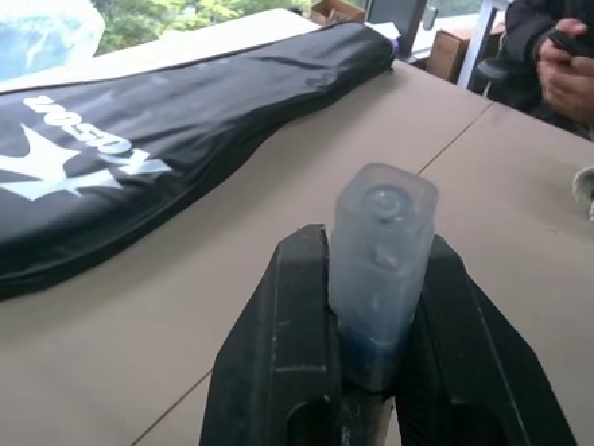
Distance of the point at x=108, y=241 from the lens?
approximately 35.2 centimeters
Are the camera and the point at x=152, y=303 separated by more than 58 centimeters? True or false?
false
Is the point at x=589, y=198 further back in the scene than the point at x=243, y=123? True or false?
true
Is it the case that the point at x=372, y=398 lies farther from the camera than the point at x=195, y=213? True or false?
false
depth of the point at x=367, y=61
approximately 66.6 centimeters
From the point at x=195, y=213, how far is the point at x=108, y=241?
approximately 7.9 centimeters
